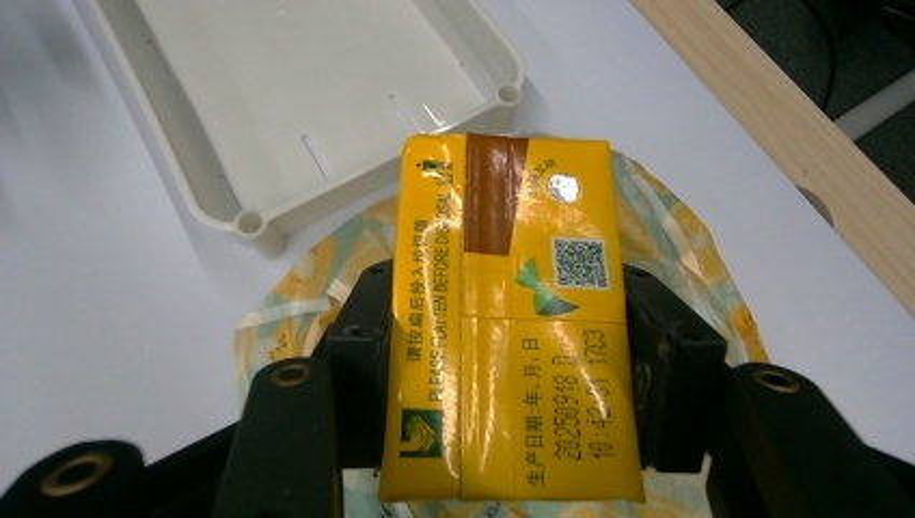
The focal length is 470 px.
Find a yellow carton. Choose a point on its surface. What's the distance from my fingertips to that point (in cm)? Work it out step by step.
Where the fingertips would meet: at (493, 286), depth: about 11.2 cm
Yellow carton: at (512, 424), depth: about 7.6 cm
Ahead = object depth - fingertip depth = 7.6 - 11.2 = -3.6 cm
Right of the fingertips: about 0.0 cm
Down from the fingertips: about 2.0 cm
Straight-line distance = sqrt(ahead^2 + right^2 + down^2) = sqrt((-3.6)^2 + 0.0^2 + 2.0^2) = 4.1 cm
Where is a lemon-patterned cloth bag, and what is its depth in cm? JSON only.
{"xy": [667, 242], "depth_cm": 25.4}
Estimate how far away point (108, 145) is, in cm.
29.7
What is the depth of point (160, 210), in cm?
28.4
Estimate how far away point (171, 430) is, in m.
0.24
